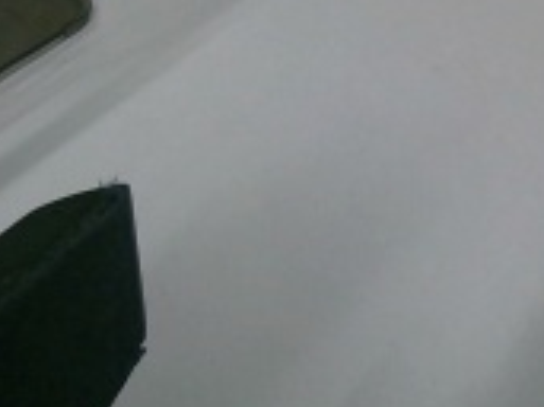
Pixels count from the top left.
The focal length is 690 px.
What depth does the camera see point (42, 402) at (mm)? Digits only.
78
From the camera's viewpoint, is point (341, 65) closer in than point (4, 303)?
no
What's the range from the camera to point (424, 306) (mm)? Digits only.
156
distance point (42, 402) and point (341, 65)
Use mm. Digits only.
143
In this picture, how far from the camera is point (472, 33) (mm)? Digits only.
205
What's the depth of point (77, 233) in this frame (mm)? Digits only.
82
